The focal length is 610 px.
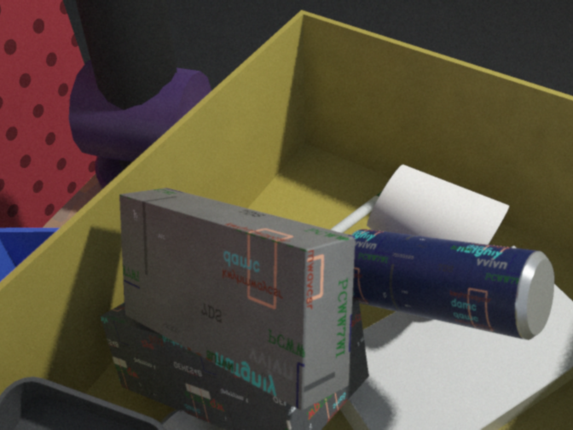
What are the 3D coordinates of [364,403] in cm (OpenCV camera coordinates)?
(5.9, 14.3, 46.4)

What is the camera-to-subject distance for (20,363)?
0.43m

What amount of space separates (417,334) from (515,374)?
8.1cm

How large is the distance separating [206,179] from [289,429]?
25.3 centimetres

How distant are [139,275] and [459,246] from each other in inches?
8.29

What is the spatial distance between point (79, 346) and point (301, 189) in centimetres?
28.5

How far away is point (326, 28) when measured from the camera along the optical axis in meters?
0.58

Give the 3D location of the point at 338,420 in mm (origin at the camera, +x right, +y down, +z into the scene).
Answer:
(42, 167, 497)

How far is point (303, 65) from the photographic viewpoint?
628 mm

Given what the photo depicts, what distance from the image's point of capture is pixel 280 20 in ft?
7.12

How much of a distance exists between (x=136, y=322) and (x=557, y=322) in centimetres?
33.8

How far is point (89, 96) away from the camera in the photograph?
576 mm

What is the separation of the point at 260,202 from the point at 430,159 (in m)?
0.18

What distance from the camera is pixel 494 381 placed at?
471mm

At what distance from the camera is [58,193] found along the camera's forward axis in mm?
910

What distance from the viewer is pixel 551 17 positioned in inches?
84.07

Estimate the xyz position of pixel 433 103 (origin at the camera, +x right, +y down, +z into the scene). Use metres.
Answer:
(0.138, -0.104, 0.571)

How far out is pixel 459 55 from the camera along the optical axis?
6.585ft
